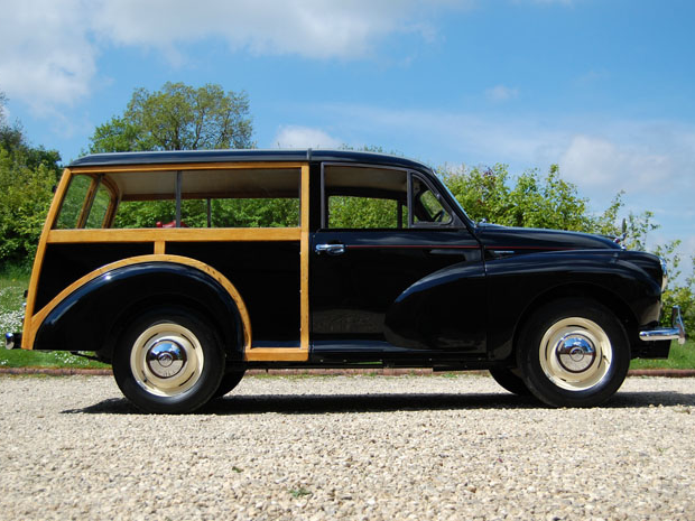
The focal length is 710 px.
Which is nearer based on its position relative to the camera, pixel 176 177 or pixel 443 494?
pixel 443 494

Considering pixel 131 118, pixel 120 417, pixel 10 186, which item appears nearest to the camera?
pixel 120 417

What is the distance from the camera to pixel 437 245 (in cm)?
636

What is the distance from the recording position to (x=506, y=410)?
5.99 m

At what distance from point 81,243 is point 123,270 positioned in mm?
545

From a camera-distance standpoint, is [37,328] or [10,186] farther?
[10,186]

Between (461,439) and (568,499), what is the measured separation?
130 centimetres

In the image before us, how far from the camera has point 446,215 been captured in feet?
21.3

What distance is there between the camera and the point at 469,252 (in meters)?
6.39

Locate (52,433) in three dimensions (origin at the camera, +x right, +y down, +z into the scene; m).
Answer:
(-2.19, 1.28, 5.27)

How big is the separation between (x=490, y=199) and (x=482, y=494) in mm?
17691

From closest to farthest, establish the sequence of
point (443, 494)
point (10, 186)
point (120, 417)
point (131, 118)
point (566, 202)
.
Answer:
point (443, 494), point (120, 417), point (566, 202), point (10, 186), point (131, 118)

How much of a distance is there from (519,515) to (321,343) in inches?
127

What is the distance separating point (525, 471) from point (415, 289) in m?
2.51

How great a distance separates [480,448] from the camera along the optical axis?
4456 millimetres

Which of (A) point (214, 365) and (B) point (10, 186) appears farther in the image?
(B) point (10, 186)

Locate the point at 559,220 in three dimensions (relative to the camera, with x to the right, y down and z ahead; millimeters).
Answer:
(5864, -1115, 19538)

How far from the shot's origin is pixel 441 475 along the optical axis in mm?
3843

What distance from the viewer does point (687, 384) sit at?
966 cm

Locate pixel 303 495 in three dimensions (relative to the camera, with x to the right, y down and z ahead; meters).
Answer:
(-0.22, 1.17, 3.51)

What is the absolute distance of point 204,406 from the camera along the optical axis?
6721mm

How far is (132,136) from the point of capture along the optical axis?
47460 mm

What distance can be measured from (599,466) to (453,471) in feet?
2.82
